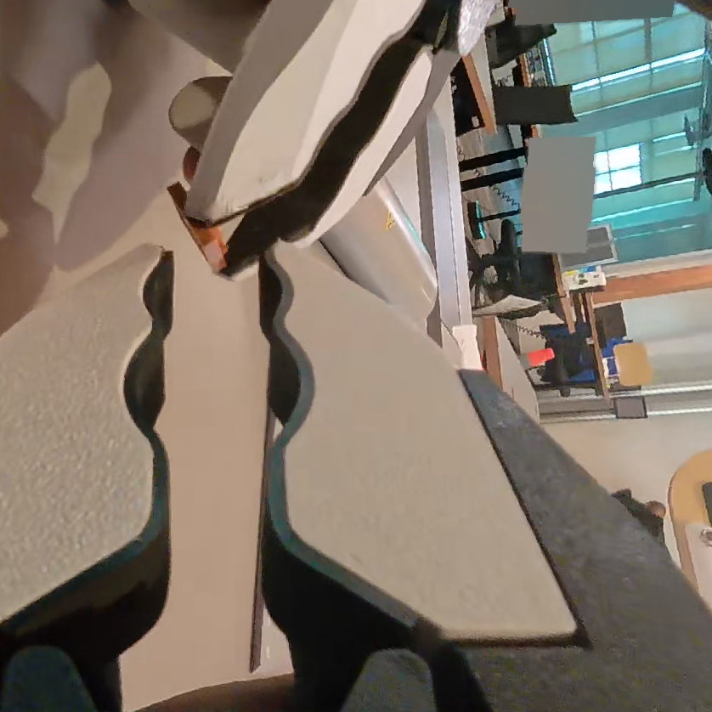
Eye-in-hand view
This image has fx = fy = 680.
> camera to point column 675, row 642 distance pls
Its depth is about 7.3cm.
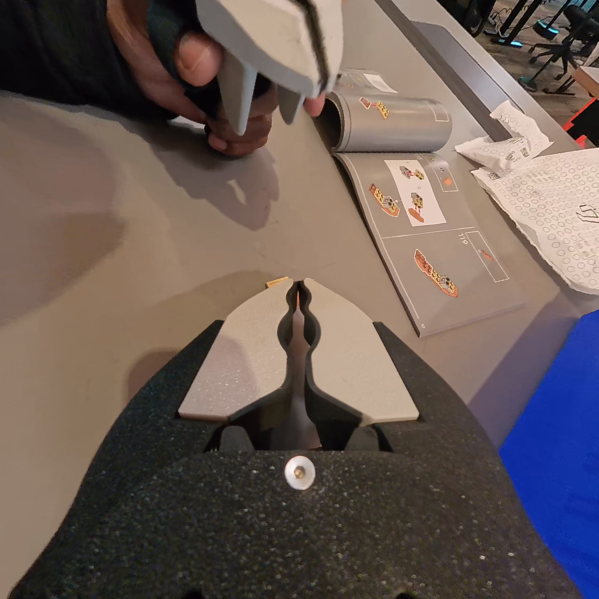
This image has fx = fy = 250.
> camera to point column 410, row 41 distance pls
Its depth is about 41.5cm.
